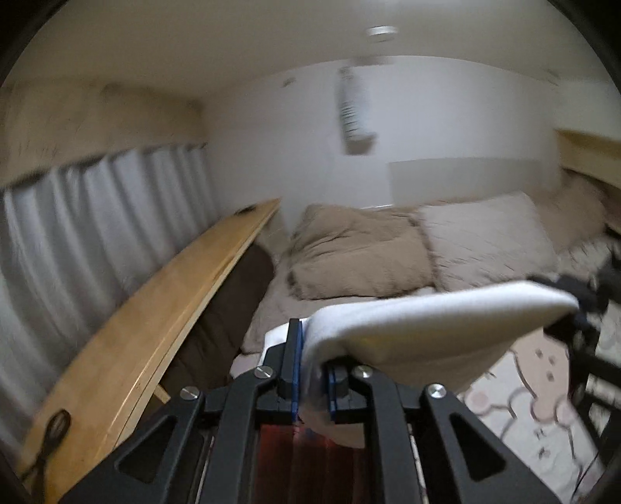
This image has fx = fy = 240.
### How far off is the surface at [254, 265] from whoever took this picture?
The depth is 775 mm.

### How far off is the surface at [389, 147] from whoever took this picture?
The depth is 1003 mm.

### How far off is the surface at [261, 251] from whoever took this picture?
The depth is 850 mm.

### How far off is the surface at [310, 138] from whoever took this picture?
The depth is 1020 mm.

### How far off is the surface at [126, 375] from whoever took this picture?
The depth is 232 mm.

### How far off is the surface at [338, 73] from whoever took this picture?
The depth is 852 mm.

